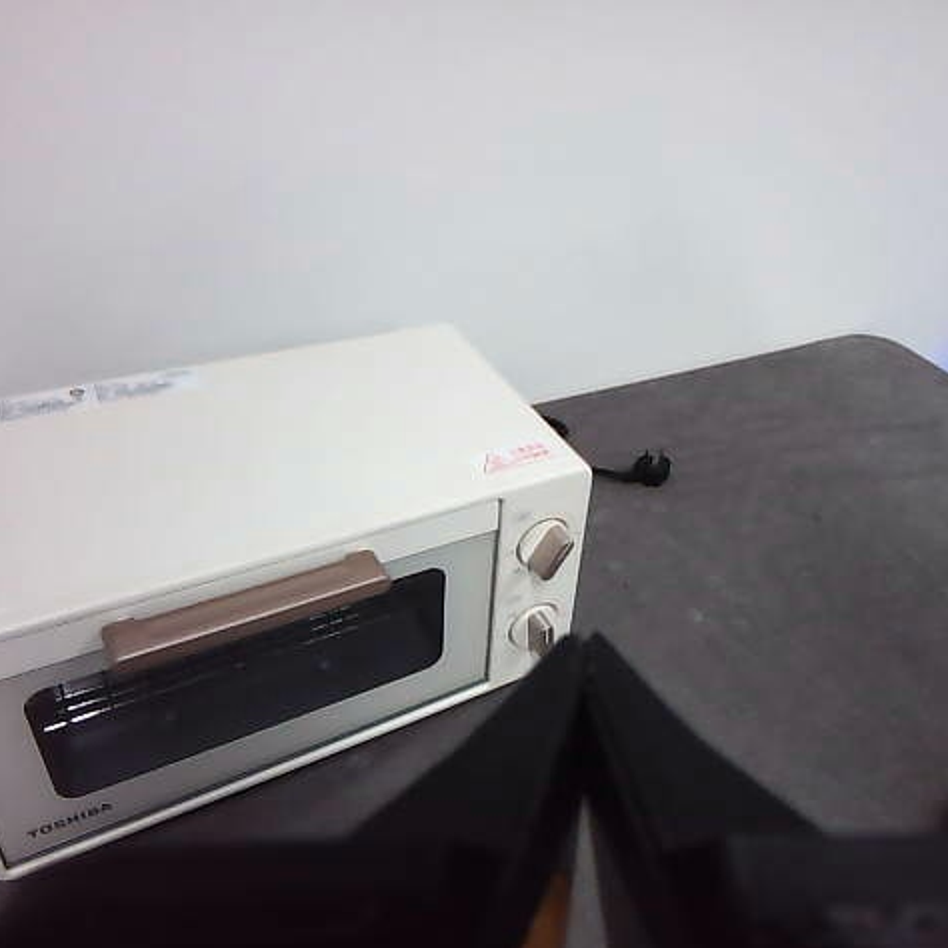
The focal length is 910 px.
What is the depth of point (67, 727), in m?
0.460
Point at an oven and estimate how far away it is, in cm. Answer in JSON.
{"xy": [229, 581], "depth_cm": 45.6}
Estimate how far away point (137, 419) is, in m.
0.550
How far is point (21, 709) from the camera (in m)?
0.438
